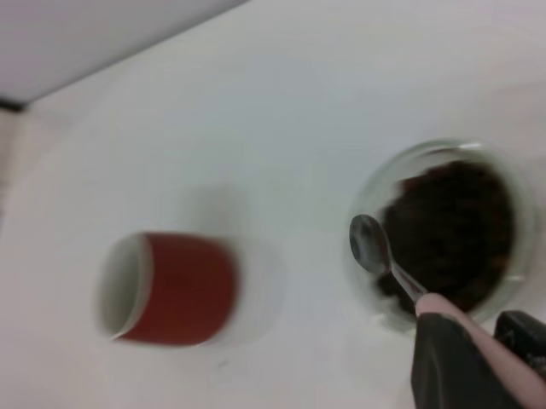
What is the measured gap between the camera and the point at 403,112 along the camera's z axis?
35.0 cm

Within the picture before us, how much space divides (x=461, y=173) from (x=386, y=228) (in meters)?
0.046

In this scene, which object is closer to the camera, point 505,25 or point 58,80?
point 505,25

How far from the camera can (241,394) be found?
404mm

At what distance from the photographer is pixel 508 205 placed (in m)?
0.211

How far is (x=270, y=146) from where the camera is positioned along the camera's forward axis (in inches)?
17.32

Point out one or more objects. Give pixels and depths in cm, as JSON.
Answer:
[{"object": "red cup", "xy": [171, 288], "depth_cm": 38.1}]

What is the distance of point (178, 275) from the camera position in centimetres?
38.7

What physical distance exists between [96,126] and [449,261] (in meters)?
0.582

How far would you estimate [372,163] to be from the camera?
0.359 metres

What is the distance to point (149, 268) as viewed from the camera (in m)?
0.375

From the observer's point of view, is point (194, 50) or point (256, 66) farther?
point (194, 50)

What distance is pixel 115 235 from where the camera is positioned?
0.606m

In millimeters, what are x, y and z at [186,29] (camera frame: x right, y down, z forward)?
(-95, -208, 602)

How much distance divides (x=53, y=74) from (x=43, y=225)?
22.6cm

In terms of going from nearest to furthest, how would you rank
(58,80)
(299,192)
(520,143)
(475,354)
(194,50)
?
(475,354), (520,143), (299,192), (194,50), (58,80)

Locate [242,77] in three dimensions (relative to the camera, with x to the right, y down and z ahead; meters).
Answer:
(-0.025, -0.124, 0.491)

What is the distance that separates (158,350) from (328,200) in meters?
0.236
